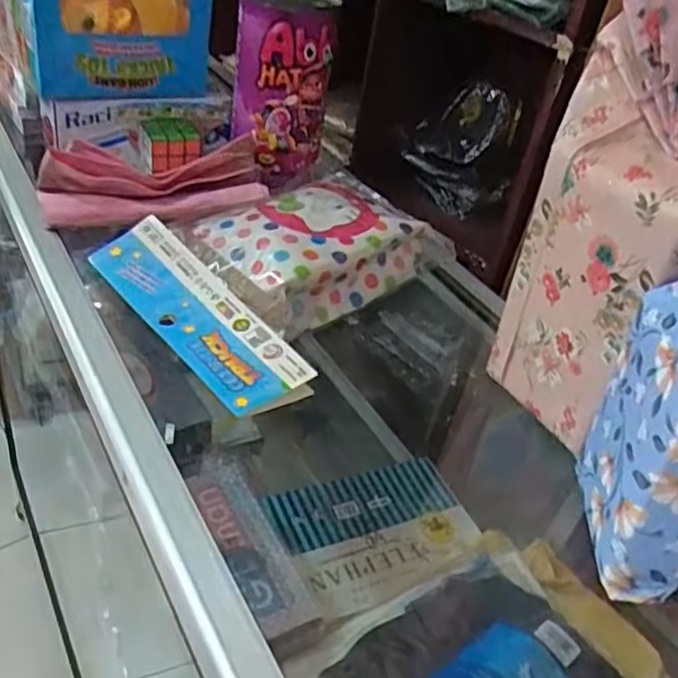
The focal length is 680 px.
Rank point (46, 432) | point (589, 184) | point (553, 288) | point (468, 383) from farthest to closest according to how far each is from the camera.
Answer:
point (46, 432), point (468, 383), point (553, 288), point (589, 184)

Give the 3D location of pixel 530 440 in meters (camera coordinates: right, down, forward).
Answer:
(0.307, 0.162, 1.094)

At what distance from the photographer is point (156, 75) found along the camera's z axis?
27.14 inches

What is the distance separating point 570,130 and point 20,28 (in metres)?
0.46

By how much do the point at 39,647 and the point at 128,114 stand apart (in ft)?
4.13

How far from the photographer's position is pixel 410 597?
22.23 inches

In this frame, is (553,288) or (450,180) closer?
(553,288)

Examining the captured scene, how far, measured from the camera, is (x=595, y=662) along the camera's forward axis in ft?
1.77

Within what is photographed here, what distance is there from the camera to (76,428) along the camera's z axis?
1378 mm

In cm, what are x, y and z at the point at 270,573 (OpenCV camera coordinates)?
(-5.3, 18.1, 52.9)

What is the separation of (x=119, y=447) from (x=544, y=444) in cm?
81.0

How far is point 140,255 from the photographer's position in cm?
56.1

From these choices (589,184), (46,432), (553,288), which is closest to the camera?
(589,184)

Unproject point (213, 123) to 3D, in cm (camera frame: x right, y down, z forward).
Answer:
(-13.0, -22.4, 71.0)

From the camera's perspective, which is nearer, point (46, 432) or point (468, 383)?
point (468, 383)

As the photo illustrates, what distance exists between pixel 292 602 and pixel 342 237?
29.4cm

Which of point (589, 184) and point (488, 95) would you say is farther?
point (488, 95)

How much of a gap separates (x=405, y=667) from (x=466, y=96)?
966mm

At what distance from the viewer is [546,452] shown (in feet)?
3.58

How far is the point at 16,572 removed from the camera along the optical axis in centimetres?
142.6

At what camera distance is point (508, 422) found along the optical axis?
1.09 meters

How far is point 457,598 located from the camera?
1.828 ft

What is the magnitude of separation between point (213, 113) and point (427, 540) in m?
0.48
